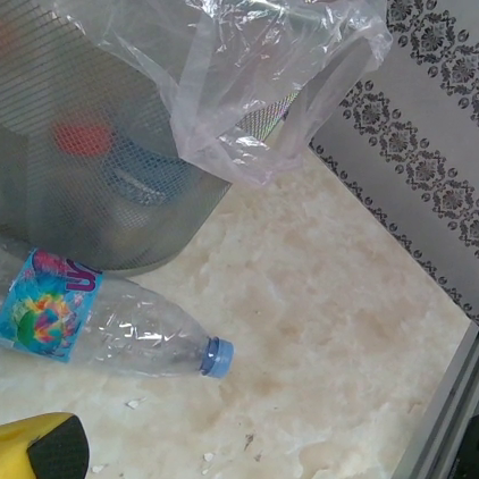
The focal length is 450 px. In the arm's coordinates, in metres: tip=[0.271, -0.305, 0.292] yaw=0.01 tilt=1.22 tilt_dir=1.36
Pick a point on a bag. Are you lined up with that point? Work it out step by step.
Bag: at (254, 91)
Where the gripper would land if it went straight down: below the image
Error right in the image ~ -0.013 m
Error up in the image ~ 0.185 m
Image right, in the arm's axes = (cos(yaw), sin(yaw)) = (cos(0.01), sin(0.01)) = (1.000, 0.010)
Image up, in the arm's axes = (-sin(yaw), cos(yaw)) = (-0.010, 1.000)
Move = error right * image right + error up * image up = -0.013 * (1.000, 0.010) + 0.185 * (-0.010, 1.000) = (-0.015, 0.185) m
Target = tip + move = (0.271, -0.305) + (-0.015, 0.185) = (0.256, -0.120) m
Distance to move = sqrt((-0.015)**2 + 0.185**2) = 0.186 m
Lined up (within 0.02 m)? 0.186 >= 0.02, so no
